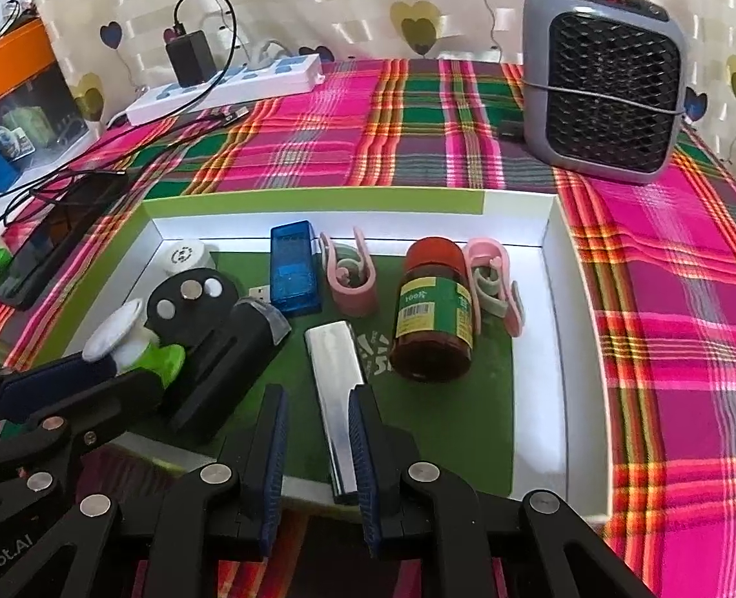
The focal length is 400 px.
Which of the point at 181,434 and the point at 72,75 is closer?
the point at 181,434

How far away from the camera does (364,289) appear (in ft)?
0.563

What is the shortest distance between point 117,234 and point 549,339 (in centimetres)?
23.7

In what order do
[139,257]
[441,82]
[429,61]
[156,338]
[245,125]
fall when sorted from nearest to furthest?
[156,338] < [139,257] < [245,125] < [441,82] < [429,61]

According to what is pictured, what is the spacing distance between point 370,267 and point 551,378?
0.309 feet

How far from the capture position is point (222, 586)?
0.365 ft

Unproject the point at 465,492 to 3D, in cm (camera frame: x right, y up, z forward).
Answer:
(2.1, -4.0, 7.4)

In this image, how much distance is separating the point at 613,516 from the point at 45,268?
0.375m

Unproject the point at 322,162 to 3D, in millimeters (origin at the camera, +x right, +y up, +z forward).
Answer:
(-32, 100, 277)

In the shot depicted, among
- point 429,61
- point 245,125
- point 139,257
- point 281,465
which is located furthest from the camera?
point 429,61

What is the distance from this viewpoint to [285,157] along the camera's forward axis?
286mm

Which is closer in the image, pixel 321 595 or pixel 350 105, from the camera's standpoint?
pixel 321 595

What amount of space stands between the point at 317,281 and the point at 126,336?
0.091 metres

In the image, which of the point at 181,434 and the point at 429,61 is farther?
the point at 429,61

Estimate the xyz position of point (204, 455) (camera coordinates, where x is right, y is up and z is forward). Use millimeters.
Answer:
(-66, -65, 144)

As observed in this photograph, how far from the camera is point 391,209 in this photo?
0.647ft

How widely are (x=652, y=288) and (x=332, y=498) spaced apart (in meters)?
0.191

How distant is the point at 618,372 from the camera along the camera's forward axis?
0.151 metres

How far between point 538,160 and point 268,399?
243mm

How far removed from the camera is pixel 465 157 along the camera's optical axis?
0.262 metres

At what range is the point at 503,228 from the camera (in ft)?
0.640

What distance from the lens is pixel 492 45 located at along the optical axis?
0.402 meters

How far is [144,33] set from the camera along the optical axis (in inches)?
16.48
